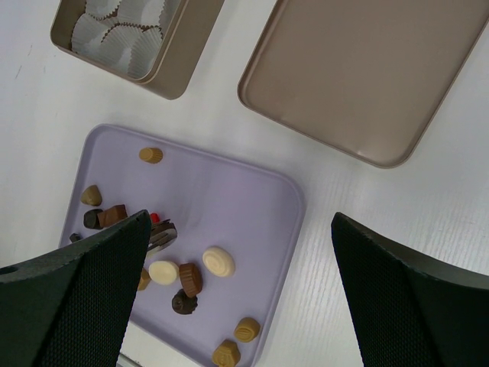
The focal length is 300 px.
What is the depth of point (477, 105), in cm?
24.9
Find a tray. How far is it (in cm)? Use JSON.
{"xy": [241, 208], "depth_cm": 32.2}
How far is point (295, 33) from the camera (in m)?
0.313
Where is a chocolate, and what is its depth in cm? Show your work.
Pixel: (184, 305)
Edges: (173, 297), (194, 309)
Span in the image = sqrt((194 - 173)**2 + (309 - 297)**2) = 24 px
Real span ~ 2.7 cm
Distance from the camera = focal length * real span / span in the image = 300 * 2.7 / 24 = 33.8 cm
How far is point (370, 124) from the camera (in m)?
0.280
